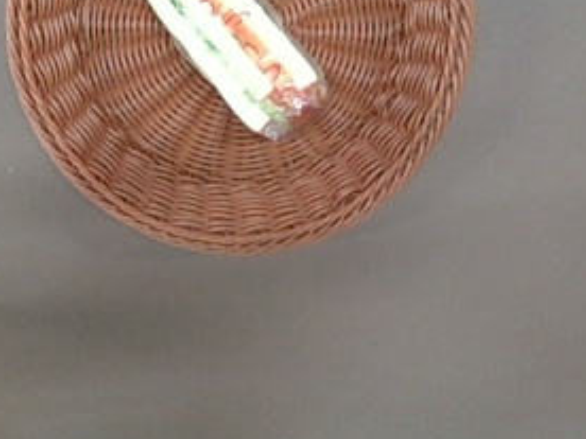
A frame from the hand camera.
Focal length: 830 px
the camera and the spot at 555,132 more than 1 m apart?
no

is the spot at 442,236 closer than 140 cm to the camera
yes

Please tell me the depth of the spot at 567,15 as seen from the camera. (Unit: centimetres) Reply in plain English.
The spot at 567,15 lies at roughly 58.8 cm from the camera.

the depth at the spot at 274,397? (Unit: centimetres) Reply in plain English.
The spot at 274,397 appears at a camera distance of 65.8 cm.

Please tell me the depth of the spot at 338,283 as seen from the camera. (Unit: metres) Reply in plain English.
From the lens, the spot at 338,283 is about 0.633 m away.

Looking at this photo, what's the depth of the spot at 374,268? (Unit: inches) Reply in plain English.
Looking through the camera, the spot at 374,268 is about 24.9 in away.

